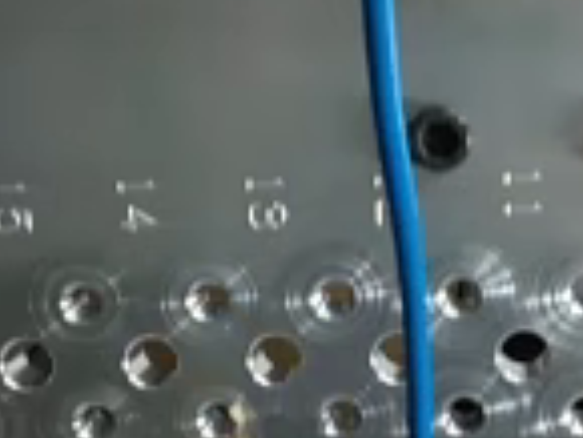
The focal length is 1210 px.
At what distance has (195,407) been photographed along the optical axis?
198mm

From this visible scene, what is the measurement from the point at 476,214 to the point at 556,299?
1.9 centimetres

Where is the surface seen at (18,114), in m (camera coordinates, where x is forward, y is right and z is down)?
(0.194, -0.041, -0.016)

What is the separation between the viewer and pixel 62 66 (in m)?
0.192

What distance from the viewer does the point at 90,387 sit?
0.656ft

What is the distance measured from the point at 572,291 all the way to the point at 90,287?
7.6 centimetres

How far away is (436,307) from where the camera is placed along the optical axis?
0.622 ft

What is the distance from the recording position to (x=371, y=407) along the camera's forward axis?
194 mm

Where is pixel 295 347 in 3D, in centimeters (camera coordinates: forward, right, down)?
(19.4, 0.1, 2.1)

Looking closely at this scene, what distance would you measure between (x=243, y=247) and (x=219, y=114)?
0.068 feet

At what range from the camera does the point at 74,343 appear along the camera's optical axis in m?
0.199

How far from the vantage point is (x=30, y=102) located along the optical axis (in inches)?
7.63

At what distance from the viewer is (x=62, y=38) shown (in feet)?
0.628

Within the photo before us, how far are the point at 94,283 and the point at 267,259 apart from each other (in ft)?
0.091

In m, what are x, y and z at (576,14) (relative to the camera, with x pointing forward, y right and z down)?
(0.179, 0.042, -0.031)

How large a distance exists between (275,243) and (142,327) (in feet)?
0.084

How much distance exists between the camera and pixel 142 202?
19.4 cm
